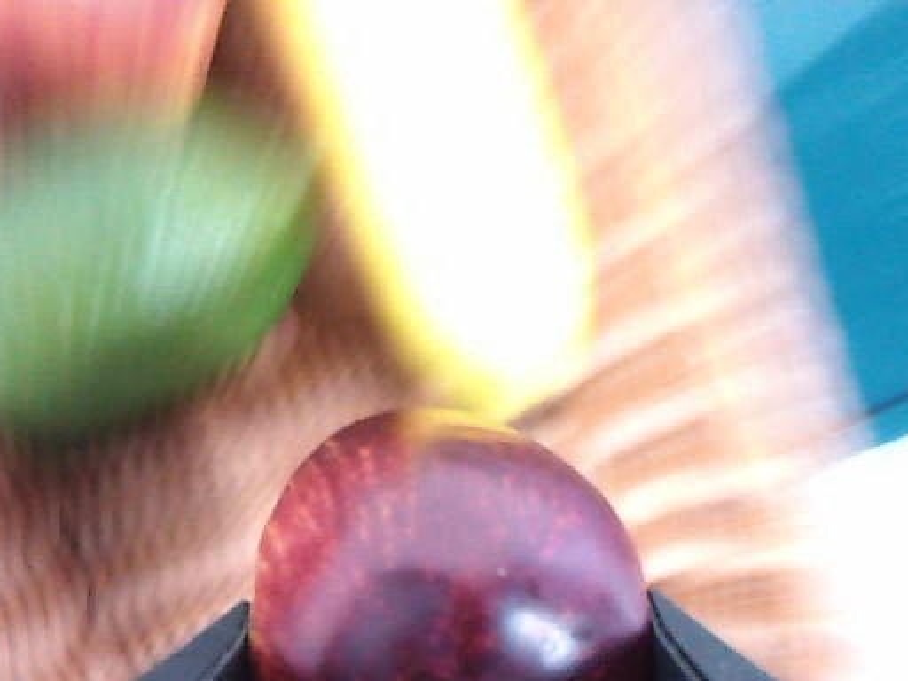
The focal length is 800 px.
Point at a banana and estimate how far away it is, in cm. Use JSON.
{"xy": [430, 194], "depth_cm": 17.1}
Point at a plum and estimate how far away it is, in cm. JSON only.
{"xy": [453, 619], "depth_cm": 9.4}
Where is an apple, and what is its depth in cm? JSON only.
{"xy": [50, 54], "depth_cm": 14.9}
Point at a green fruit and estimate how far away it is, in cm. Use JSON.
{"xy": [94, 275], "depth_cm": 14.9}
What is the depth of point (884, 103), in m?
0.244
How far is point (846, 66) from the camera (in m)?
0.241
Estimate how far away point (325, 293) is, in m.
0.206
